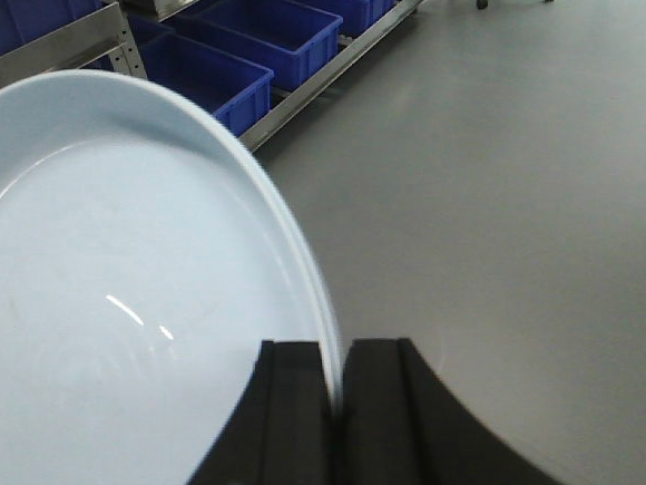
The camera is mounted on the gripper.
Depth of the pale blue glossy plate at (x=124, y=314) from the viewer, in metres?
0.194 metres.
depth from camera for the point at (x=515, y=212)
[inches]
69.4 inches.
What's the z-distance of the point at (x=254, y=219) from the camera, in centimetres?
16.3 centimetres.
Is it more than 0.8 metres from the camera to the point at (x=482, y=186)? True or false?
True.
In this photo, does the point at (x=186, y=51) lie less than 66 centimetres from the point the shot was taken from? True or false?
False.
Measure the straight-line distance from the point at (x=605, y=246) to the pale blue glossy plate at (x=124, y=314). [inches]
64.4 inches.
